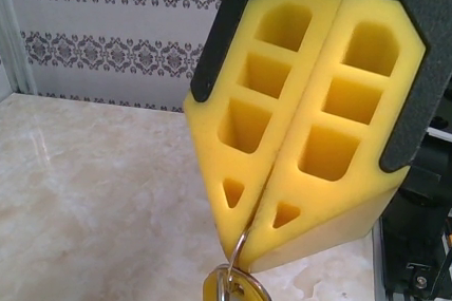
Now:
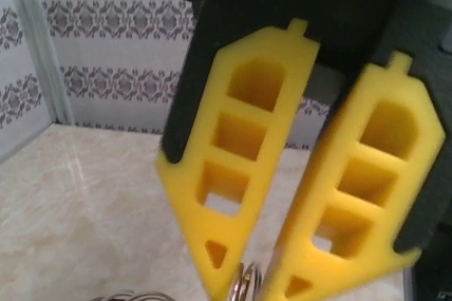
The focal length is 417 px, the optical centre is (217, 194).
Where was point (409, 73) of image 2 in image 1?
moved
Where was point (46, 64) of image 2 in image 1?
[6, 29]
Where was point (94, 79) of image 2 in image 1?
[58, 46]
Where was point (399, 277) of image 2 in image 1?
[369, 248]
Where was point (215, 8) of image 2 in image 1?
moved
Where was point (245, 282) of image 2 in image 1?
moved
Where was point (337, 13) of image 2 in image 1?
moved
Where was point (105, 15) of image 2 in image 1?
out of view
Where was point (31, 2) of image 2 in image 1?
out of view
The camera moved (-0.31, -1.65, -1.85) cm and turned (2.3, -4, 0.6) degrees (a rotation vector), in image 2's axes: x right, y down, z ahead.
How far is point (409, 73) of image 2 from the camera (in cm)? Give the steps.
Match in image 1: it moved, so can't triangulate
Depth ≈ 8.4 cm
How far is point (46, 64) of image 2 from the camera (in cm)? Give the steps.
Match in image 1: (6, 29)
Lens distortion: small
With the camera's turn undone = (6, 29) rotated by (-2.3, 4, -0.6) degrees = (43, 55)
Parallax in y = 55 − 64 = -9 px, too small to triangulate
Depth ≈ 89.4 cm
